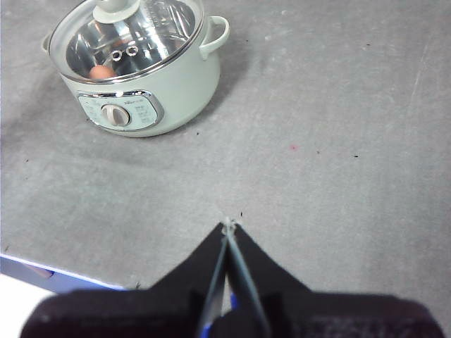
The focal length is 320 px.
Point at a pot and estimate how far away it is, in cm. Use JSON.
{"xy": [144, 92], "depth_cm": 43.1}
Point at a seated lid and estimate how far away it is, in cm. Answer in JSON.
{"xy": [130, 36], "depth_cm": 53.9}
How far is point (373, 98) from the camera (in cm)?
50.5
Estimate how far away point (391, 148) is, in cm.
45.5
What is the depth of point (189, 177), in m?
0.481
